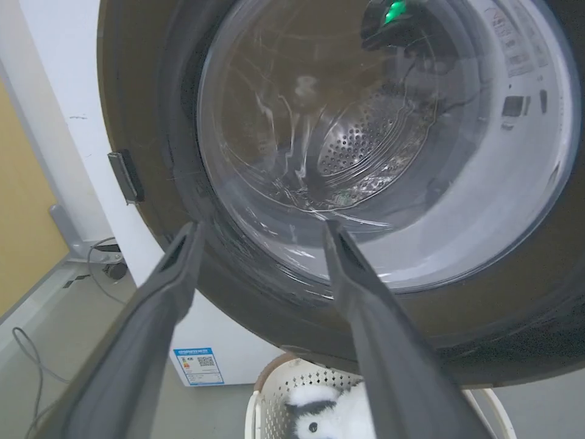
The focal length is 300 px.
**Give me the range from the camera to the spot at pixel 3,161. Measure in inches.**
28.4 inches

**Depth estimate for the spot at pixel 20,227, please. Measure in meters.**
0.771 meters

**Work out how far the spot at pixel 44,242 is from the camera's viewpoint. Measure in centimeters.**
84.6 centimeters

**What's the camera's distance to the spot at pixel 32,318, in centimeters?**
80.7 centimeters

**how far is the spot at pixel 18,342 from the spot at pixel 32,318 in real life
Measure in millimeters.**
103 millimeters

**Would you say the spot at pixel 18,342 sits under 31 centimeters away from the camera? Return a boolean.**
false

